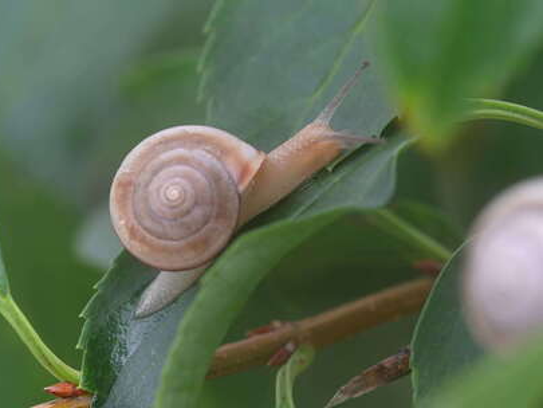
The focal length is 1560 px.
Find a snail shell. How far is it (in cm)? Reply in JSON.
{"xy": [181, 195], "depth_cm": 18.1}
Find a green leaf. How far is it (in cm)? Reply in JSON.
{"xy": [441, 336], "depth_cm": 15.9}
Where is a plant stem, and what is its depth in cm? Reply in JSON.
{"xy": [323, 326], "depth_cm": 17.7}
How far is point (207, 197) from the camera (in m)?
0.181
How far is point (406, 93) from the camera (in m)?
0.124
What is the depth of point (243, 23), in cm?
17.7
